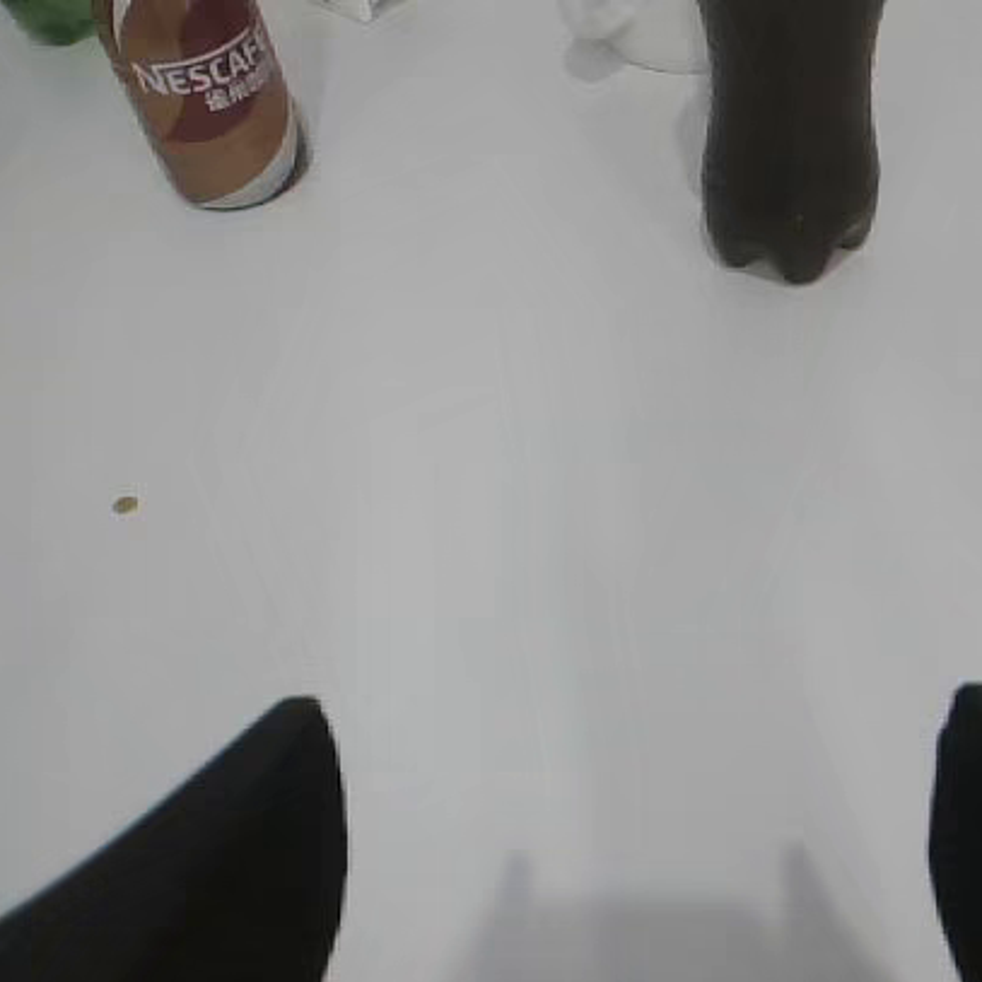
In this image, the dark cola bottle @ (790, 133) sits on the gripper's right.
The along-axis distance from the fingertips to the dark cola bottle @ (790, 133) works out to 0.229m.
According to the wrist camera, the dark cola bottle @ (790, 133) sits relative to the claw's center line at 0.040m up.
